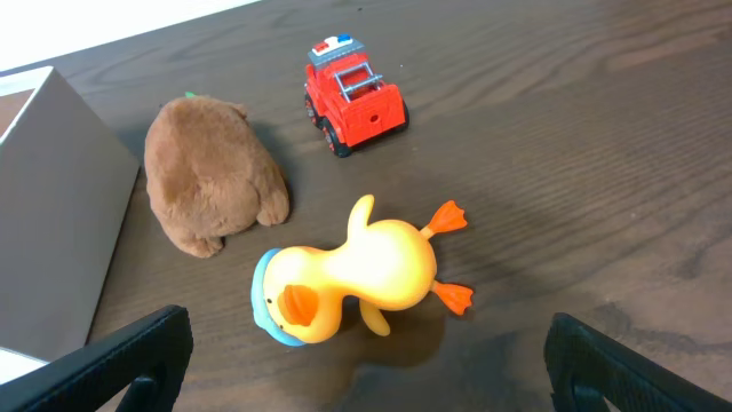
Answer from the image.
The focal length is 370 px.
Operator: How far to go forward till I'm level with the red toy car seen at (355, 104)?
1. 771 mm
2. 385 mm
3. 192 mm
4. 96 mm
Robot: 3
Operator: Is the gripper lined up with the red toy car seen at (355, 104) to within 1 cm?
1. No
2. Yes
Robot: 1
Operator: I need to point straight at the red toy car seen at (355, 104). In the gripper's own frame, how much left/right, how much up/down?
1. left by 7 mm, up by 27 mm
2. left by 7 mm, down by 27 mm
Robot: 1
